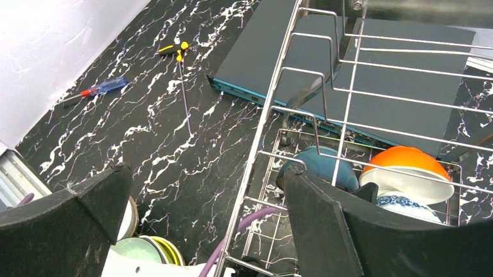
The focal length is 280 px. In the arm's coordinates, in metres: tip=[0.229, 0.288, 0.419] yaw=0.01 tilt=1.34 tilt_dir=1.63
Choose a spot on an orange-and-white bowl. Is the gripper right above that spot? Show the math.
Orange-and-white bowl: pixel (407, 165)
Where the gripper would land: (264, 242)
Offset right in the picture: about 0.211 m
Offset up in the picture: about 0.076 m
Picture right, in the arm's axes = (cos(yaw), sin(yaw)) = (cos(0.01), sin(0.01)) = (1.000, 0.010)
Picture up, in the arm's axes = (-sin(yaw), cos(yaw)) = (-0.010, 1.000)
Move = offset right * picture right + offset up * picture up = 0.211 * (1.000, 0.010) + 0.076 * (-0.010, 1.000) = (0.210, 0.078) m
Goal = tip + move = (0.229, 0.288) + (0.210, 0.078) = (0.439, 0.366) m
Distance to move = sqrt(0.210^2 + 0.078^2) = 0.224 m
Lined up (within 0.02 m)? 0.224 >= 0.02, so no
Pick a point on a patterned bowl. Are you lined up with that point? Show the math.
Patterned bowl: pixel (407, 205)
Where the gripper would land: (264, 242)
Offset right in the picture: about 0.198 m
Offset up in the picture: about 0.025 m
Picture right, in the arm's axes = (cos(yaw), sin(yaw)) = (cos(0.01), sin(0.01)) = (1.000, 0.010)
Picture up, in the arm's axes = (-sin(yaw), cos(yaw)) = (-0.010, 1.000)
Move = offset right * picture right + offset up * picture up = 0.198 * (1.000, 0.010) + 0.025 * (-0.010, 1.000) = (0.198, 0.027) m
Goal = tip + move = (0.229, 0.288) + (0.198, 0.027) = (0.427, 0.315) m
Distance to move = sqrt(0.198^2 + 0.027^2) = 0.200 m
Lined up (within 0.02 m)? 0.200 >= 0.02, so no
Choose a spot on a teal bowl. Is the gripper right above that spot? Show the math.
Teal bowl: pixel (321, 165)
Where the gripper would land: (264, 242)
Offset right in the picture: about 0.098 m
Offset up in the picture: about 0.084 m
Picture right, in the arm's axes = (cos(yaw), sin(yaw)) = (cos(0.01), sin(0.01)) = (1.000, 0.010)
Picture up, in the arm's axes = (-sin(yaw), cos(yaw)) = (-0.010, 1.000)
Move = offset right * picture right + offset up * picture up = 0.098 * (1.000, 0.010) + 0.084 * (-0.010, 1.000) = (0.097, 0.085) m
Goal = tip + move = (0.229, 0.288) + (0.097, 0.085) = (0.326, 0.373) m
Distance to move = sqrt(0.097^2 + 0.085^2) = 0.129 m
Lined up (within 0.02 m)? 0.129 >= 0.02, so no
